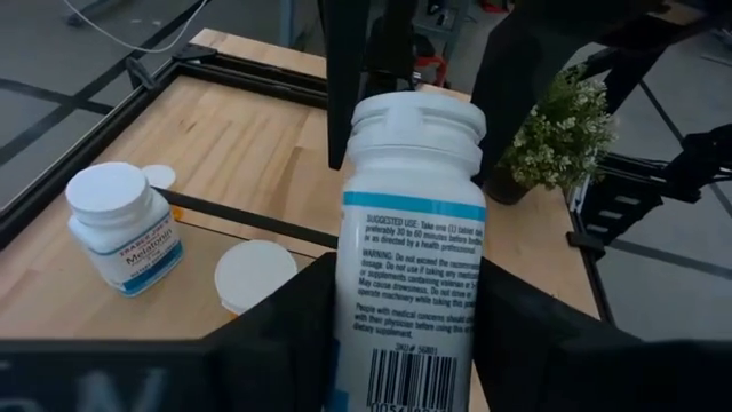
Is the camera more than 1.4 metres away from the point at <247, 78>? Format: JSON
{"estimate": false}
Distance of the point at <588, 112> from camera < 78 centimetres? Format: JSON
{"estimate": true}
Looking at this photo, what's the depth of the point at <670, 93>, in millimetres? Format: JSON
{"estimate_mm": 2994}
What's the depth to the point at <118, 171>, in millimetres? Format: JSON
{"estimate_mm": 214}
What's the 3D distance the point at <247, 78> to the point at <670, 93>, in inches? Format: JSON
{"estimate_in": 142.8}
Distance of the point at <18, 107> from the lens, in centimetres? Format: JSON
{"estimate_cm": 164.0}
